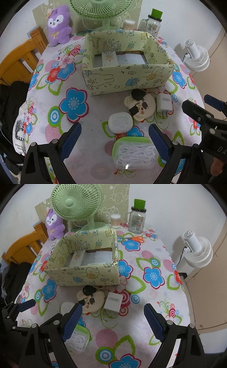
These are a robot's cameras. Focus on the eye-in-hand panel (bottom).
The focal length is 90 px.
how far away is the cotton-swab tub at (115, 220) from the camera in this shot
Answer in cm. 38.6 cm
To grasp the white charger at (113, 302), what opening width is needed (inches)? 1.5 in
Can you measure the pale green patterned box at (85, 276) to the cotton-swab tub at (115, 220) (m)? 0.370 m
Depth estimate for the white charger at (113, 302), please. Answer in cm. 21.1 cm
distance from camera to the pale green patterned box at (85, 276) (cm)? 19.9 cm
